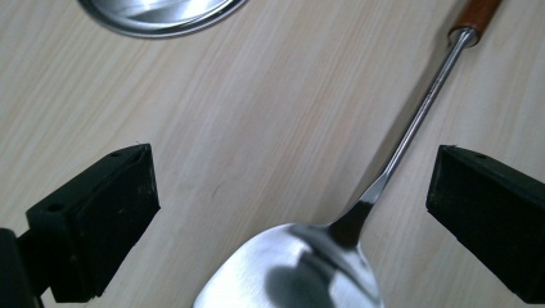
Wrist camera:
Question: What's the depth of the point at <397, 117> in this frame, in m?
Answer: 0.163

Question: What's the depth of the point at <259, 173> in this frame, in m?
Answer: 0.158

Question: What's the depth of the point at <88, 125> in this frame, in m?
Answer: 0.171

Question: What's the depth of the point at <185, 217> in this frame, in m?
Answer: 0.154

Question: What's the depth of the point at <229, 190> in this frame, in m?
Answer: 0.157

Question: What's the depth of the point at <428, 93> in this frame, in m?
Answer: 0.161

